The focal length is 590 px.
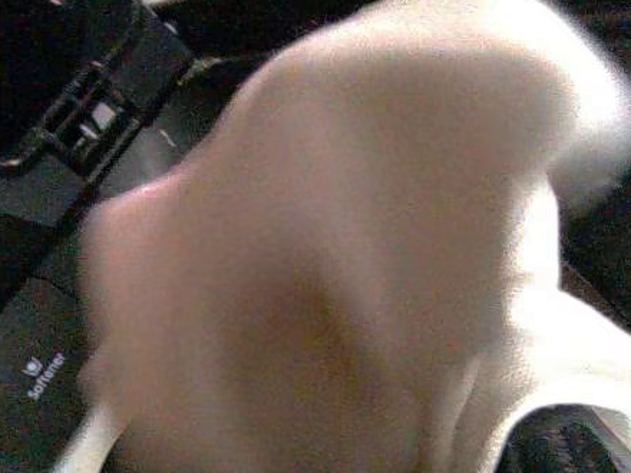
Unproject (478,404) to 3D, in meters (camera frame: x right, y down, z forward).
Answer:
(0.019, 0.019, 0.066)

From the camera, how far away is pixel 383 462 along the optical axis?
0.067 m

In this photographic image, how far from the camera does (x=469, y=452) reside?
65 millimetres

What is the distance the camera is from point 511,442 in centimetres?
6.6

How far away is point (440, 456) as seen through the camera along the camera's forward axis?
0.217ft

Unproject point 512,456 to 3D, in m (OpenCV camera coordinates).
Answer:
(0.022, 0.025, 0.066)

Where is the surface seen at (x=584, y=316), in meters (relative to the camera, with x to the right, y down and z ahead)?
(0.036, 0.011, 0.078)

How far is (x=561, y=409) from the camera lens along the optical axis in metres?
0.069

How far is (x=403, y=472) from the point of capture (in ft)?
0.220

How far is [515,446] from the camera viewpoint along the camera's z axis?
2.59 inches

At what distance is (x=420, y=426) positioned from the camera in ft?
0.218

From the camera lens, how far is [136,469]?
0.066 meters
